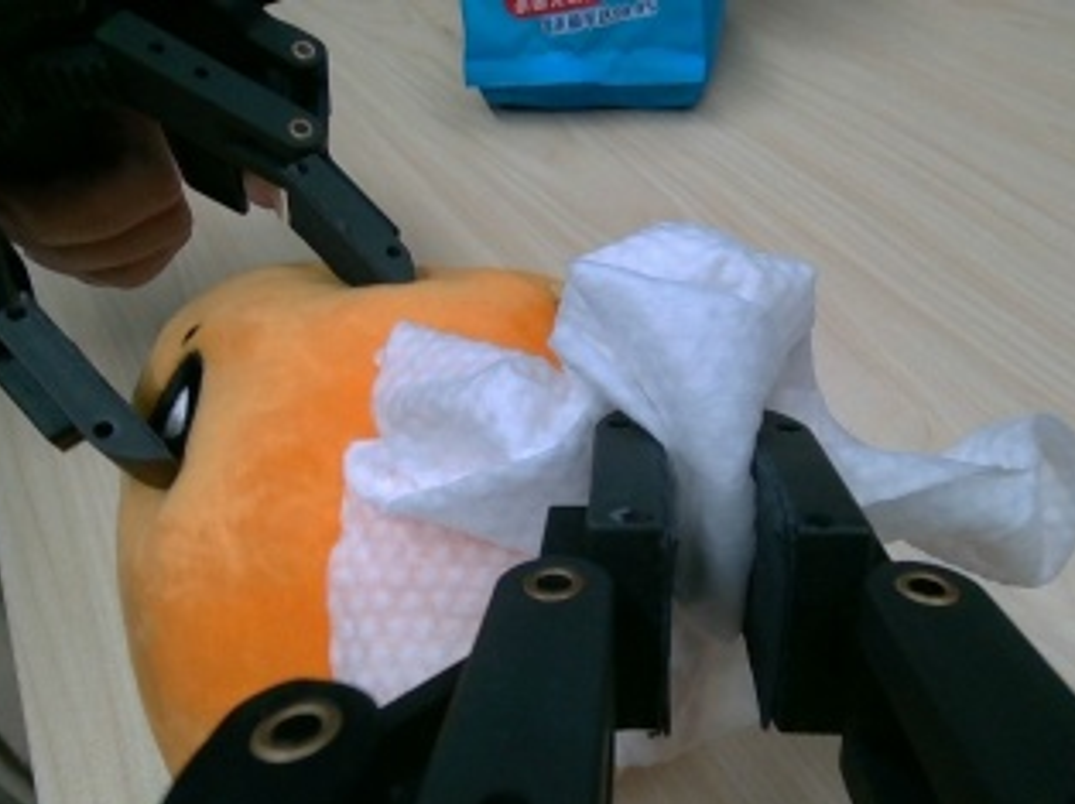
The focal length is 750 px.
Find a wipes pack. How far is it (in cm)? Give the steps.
Position in the image: (559, 53)
Opposite edges: (467, 54), (713, 54)
Apparent size = 713 − 467 = 246 px
True size ≈ 11.0 cm
Distance = focal length × true size / apparent size = 750 × 11.0 / 246 = 33.5 cm
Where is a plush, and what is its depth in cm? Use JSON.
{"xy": [272, 340], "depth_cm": 13.8}
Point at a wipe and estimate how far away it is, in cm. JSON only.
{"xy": [686, 316], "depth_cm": 8.7}
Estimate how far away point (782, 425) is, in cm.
9.5
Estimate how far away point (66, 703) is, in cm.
19.2
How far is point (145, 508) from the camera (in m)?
0.135
